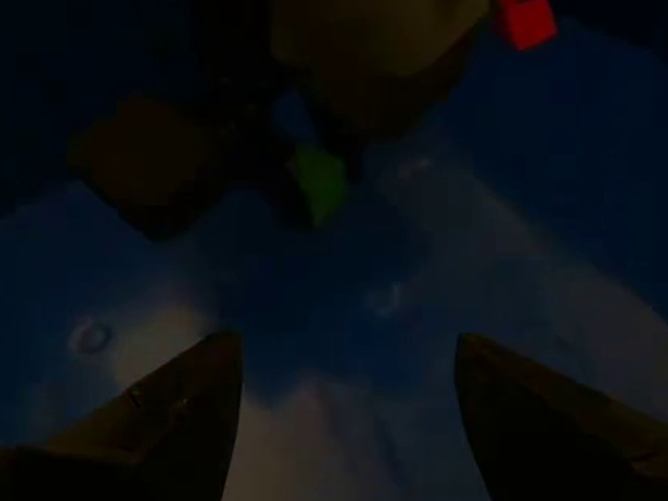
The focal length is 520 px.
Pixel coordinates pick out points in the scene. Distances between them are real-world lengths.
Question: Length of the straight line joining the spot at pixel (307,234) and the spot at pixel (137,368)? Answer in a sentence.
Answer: The distance is about 4.4 in.

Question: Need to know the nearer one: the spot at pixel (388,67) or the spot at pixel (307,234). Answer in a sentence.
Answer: The spot at pixel (388,67) is closer to the camera.

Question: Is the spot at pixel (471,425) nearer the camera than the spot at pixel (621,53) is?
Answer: Yes

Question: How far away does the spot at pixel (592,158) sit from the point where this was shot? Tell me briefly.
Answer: 11.8 in from the camera.

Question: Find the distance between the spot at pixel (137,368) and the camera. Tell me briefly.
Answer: 9.6 in, roughly.

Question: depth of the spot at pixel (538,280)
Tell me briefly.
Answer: Estimated at 10.1 in.

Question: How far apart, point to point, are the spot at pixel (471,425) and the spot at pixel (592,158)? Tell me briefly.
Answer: Somewhere around 9.8 in.

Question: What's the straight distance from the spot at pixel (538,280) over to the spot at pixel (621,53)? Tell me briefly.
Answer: 7.4 in or so.

